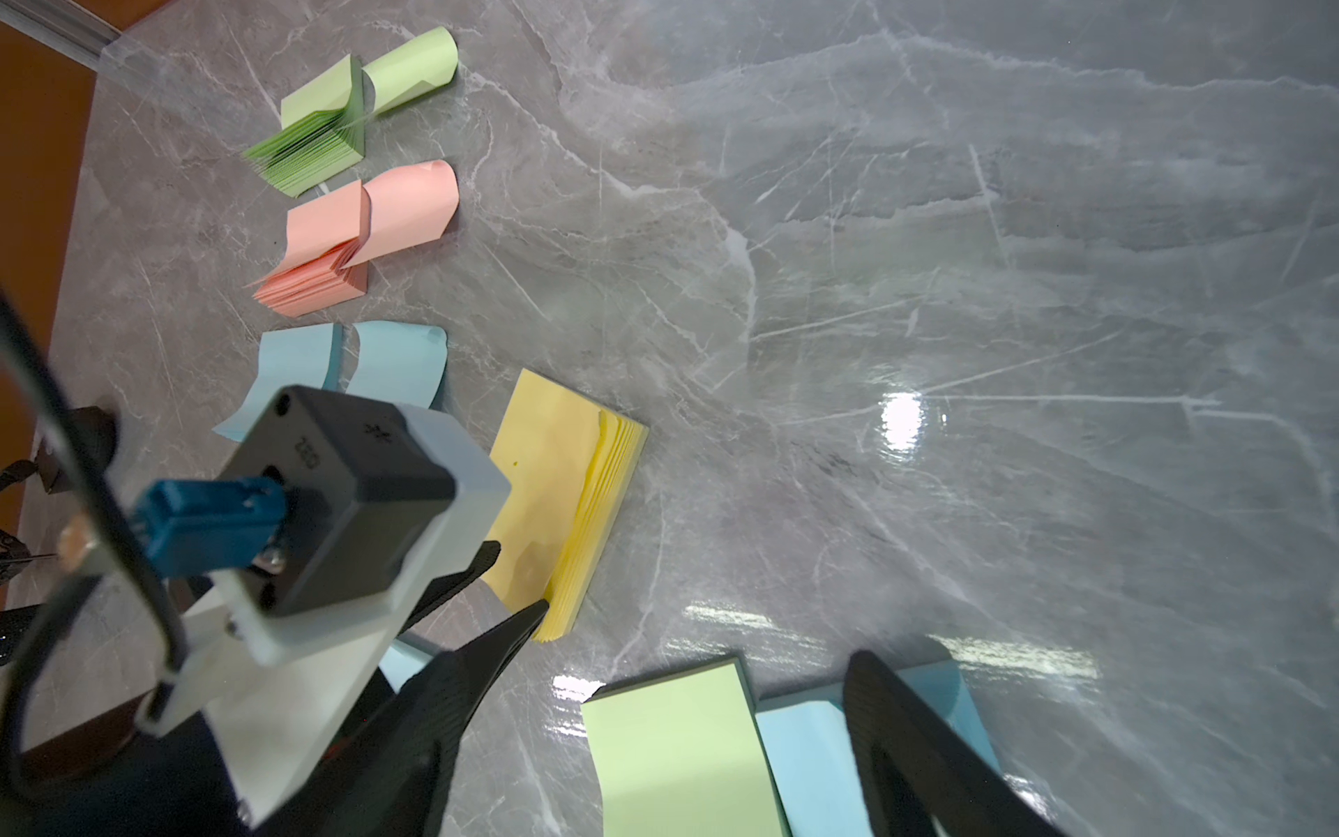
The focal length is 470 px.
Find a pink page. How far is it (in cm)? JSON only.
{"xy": [415, 193], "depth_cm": 30.3}
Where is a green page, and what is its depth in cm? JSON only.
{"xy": [676, 748], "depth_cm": 20.0}
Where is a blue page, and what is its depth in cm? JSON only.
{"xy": [300, 353], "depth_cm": 32.2}
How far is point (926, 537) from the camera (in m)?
0.181
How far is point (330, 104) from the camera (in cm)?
33.7
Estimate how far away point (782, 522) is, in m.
0.202
